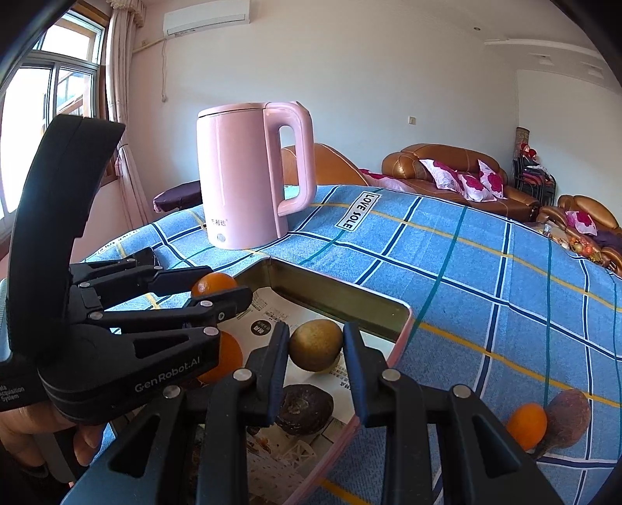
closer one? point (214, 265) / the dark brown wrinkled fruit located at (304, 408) The dark brown wrinkled fruit located at (304, 408)
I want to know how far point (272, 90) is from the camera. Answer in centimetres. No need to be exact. About 170 cm
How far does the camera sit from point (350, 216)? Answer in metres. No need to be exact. About 0.37 m
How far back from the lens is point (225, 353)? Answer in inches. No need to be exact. About 6 in
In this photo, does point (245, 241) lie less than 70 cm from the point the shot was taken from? Yes
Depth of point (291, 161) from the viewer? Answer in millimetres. About 1160 mm
